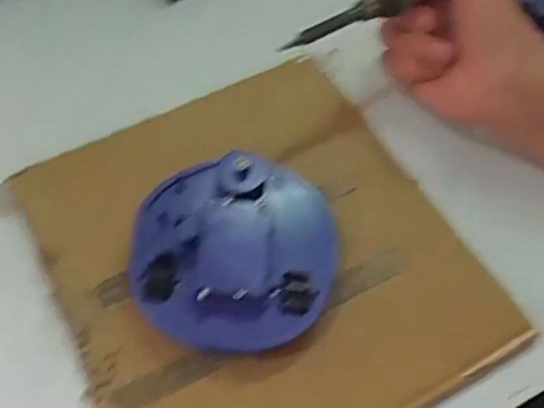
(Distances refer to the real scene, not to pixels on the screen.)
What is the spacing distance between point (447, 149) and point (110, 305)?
22.0 centimetres

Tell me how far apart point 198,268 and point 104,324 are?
0.187 feet

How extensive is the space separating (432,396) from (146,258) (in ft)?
0.531

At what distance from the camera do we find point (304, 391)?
0.323 meters

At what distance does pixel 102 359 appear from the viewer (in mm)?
302

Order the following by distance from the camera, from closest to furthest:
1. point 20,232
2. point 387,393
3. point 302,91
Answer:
point 387,393, point 20,232, point 302,91

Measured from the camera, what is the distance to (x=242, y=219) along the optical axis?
1.047 feet

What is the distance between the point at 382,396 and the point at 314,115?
17.1 cm

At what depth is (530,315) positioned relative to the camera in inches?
12.91

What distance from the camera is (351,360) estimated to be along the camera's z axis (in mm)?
313

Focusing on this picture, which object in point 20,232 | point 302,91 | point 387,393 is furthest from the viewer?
point 302,91

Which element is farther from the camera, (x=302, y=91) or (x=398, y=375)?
(x=302, y=91)

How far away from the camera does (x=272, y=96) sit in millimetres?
379

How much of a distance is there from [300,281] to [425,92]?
0.149 meters

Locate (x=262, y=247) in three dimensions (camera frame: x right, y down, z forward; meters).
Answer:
(-0.005, 0.023, 0.317)

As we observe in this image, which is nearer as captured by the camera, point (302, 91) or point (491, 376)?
point (491, 376)

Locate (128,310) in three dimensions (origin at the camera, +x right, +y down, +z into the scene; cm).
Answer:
(-7.4, 5.5, 30.9)

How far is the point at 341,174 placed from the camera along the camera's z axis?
1.195ft

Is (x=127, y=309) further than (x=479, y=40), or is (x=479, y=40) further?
(x=479, y=40)

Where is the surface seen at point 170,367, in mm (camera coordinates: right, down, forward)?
(-51, 81, 299)

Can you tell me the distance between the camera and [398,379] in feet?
1.007

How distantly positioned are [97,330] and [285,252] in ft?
0.348

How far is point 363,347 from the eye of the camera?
1.032 ft
